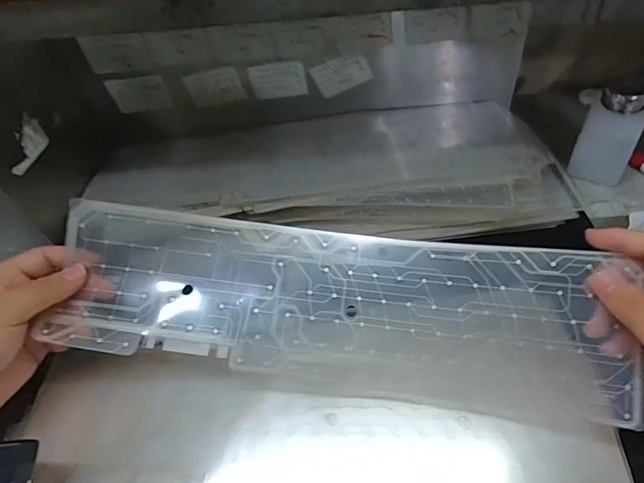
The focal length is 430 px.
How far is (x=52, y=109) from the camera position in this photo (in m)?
0.436

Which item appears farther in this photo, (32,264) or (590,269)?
(32,264)

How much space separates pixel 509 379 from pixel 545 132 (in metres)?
0.348

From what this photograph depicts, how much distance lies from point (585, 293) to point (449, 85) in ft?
0.945

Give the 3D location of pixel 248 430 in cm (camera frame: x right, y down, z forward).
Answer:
(-5.3, 13.8, 31.8)

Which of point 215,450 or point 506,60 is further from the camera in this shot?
point 506,60

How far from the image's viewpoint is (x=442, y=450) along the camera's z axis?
0.936 ft

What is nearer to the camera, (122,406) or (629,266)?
(629,266)

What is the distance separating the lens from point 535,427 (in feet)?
0.912

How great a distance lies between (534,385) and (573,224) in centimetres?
20.8

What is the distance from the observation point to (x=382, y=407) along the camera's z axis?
0.309m

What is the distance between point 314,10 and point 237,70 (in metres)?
0.213

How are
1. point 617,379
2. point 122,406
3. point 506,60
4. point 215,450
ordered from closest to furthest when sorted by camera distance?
point 617,379 → point 215,450 → point 122,406 → point 506,60

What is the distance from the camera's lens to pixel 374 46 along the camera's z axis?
444 millimetres

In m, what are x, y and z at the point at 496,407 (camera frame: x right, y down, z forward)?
(0.123, 0.117, 0.289)

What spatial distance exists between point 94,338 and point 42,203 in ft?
0.514

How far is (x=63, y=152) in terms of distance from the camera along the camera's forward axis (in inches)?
17.47

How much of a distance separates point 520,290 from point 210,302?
0.226m

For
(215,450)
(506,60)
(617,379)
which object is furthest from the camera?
(506,60)

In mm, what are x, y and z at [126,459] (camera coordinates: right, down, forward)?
(-136, 154, 316)

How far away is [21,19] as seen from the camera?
0.305 m

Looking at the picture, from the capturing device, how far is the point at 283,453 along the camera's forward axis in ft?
1.001

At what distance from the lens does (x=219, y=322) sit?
327 millimetres
